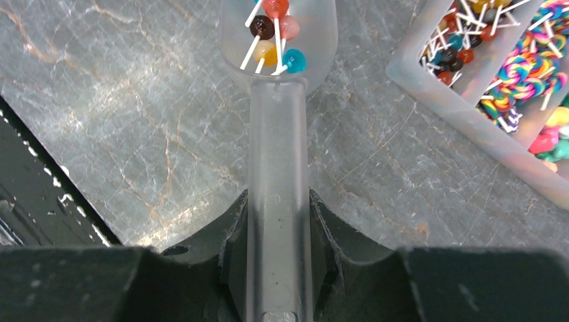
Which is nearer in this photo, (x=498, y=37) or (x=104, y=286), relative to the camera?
(x=104, y=286)

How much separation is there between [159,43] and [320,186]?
204 millimetres

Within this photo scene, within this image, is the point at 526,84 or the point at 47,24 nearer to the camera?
the point at 47,24

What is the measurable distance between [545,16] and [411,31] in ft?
0.410

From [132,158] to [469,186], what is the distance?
1.172 feet

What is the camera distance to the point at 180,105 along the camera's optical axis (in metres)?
0.271

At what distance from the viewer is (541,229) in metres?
0.347

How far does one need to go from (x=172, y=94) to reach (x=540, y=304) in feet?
0.925

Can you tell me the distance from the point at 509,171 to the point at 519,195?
33 mm

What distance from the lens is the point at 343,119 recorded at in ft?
0.967

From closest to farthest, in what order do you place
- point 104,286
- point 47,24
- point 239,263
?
point 104,286
point 239,263
point 47,24

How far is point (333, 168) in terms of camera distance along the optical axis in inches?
11.80

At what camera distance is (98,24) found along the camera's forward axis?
25.2cm

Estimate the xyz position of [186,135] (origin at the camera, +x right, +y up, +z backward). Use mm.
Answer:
(-91, 25, -275)

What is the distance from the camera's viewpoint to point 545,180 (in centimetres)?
29.7

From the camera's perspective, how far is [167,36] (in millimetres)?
262

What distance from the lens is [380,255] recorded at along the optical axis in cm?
6.8

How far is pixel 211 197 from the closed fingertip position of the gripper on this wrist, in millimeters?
153

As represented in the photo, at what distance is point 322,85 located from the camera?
28.7 cm

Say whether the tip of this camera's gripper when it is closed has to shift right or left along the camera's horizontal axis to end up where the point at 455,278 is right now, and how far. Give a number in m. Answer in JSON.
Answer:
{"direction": "right", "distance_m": 0.021}

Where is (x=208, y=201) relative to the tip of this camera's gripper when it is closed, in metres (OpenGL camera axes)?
(-0.072, -0.022, -0.136)

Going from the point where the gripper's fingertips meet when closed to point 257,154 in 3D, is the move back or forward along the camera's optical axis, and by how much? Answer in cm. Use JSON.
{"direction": "back", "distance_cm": 3.1}

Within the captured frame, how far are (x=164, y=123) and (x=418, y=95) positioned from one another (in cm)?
25.0

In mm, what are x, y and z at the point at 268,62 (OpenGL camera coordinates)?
(-8, 50, -147)

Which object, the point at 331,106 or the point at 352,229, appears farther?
the point at 331,106

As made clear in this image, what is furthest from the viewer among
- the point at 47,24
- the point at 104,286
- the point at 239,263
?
the point at 47,24

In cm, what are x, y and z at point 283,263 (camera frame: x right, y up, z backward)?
(0.0, -3.9, -11.0)
